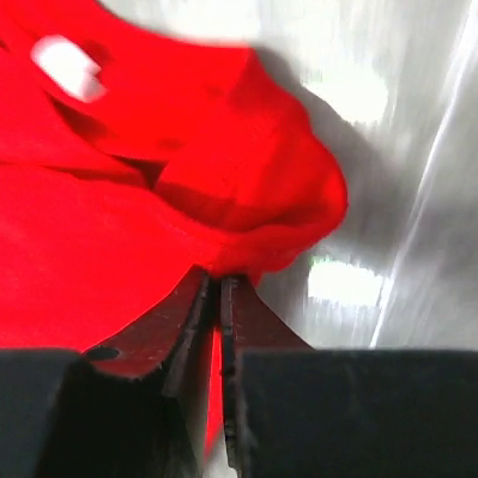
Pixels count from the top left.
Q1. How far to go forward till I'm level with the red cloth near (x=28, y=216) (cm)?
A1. Around 5.9 centimeters forward.

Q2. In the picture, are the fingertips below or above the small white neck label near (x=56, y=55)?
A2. The fingertips appear below the small white neck label near (x=56, y=55) in the picture.

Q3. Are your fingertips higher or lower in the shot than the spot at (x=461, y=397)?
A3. The fingertips are higher in the shot.

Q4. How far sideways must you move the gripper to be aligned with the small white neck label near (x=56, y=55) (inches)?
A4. Best guess: 2.6 inches to the left.

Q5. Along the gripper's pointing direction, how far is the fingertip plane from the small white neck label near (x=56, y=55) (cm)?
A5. 8.1 centimeters along the approach axis.

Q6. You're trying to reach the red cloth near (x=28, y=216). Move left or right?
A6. Hmm, left.

